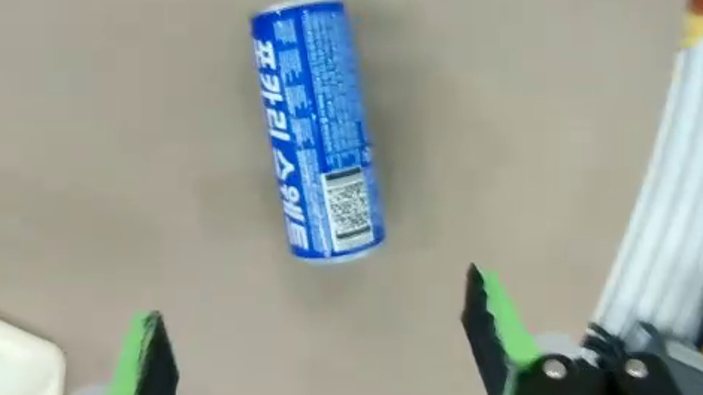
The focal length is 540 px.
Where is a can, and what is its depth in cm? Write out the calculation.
Position in the image: (317, 133)
Endpoints: (296, 1), (339, 260)
Span in the image = √((339 - 296)² + (260 - 1)²) = 263 px
Physical span ≈ 13.0 cm
Depth = focal length · physical span / span in the image = 540 · 13.0 / 263 = 26.7 cm
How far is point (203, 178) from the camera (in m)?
0.32
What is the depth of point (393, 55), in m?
0.30
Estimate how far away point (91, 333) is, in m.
0.34
